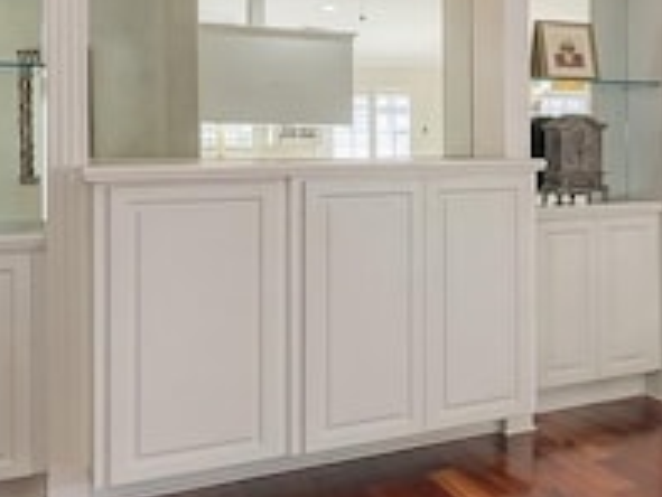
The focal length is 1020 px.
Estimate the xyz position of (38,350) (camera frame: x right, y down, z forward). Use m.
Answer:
(-0.88, 0.31, 3.74)

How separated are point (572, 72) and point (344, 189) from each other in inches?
54.2

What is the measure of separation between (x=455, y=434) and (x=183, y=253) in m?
1.35

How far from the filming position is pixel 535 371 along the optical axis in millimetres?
4265

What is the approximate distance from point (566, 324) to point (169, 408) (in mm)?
1651

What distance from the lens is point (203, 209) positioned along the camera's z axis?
3666mm

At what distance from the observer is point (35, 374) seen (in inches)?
147

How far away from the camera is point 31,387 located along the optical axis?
374cm

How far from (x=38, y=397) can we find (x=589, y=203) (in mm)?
2245

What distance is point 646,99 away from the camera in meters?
4.54

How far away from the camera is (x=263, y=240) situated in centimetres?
373

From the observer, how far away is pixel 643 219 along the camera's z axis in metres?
4.44

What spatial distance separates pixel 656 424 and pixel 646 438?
0.19 m

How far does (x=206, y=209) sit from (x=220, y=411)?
69 cm

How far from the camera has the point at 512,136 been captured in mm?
4137

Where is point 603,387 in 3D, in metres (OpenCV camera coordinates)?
(1.23, 0.65, 4.62)

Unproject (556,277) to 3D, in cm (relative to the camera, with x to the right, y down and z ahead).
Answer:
(96, 13, 434)

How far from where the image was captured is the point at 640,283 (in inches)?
176
